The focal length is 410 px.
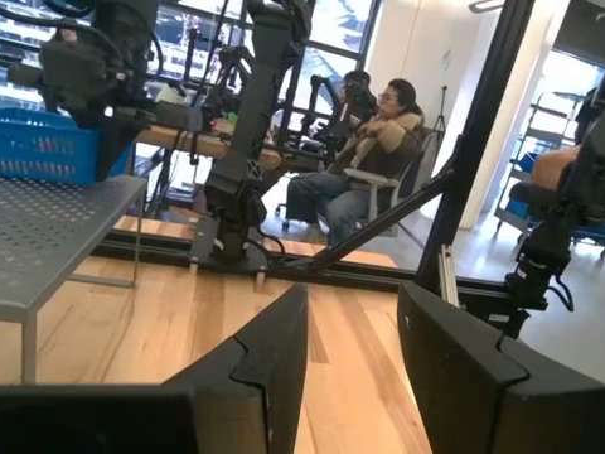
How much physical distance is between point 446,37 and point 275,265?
4165 millimetres

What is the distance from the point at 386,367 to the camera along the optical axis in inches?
20.50

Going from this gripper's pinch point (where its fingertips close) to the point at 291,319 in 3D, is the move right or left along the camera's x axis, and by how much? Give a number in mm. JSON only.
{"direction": "left", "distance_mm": 17}

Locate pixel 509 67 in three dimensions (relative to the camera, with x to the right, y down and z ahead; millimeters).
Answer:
(327, -252, 629)

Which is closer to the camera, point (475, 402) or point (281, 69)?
point (475, 402)

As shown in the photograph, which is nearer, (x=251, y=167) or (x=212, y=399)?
(x=212, y=399)

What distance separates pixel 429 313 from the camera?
8.4 centimetres

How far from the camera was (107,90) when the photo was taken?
1.308 feet

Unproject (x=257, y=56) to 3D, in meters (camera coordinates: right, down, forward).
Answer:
(-0.067, -0.255, 0.614)

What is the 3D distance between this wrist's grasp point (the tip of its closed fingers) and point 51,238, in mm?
304

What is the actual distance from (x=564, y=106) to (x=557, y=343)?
2890 millimetres

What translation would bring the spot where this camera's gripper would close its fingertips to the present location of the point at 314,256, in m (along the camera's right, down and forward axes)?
(0.007, 0.032, 0.612)

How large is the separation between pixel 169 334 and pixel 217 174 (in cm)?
25.5

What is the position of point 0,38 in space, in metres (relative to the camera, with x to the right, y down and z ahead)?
(-2.443, -1.526, 3.394)

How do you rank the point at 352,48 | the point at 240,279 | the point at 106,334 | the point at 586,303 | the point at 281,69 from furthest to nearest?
the point at 352,48
the point at 586,303
the point at 240,279
the point at 281,69
the point at 106,334

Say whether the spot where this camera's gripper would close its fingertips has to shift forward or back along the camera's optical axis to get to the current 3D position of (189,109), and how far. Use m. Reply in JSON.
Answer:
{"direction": "forward", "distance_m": 0.314}

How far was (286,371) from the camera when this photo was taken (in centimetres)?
7.2

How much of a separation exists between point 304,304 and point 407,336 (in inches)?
1.02

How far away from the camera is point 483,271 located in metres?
3.329

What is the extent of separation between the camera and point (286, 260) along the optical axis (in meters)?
0.736

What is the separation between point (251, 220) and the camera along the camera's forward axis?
0.659 metres

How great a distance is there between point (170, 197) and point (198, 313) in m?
2.400

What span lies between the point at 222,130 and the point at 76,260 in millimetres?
1640

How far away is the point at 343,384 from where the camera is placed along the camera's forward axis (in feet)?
1.553

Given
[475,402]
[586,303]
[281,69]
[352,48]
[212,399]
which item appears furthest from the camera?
[352,48]

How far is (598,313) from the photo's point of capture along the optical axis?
3.246m
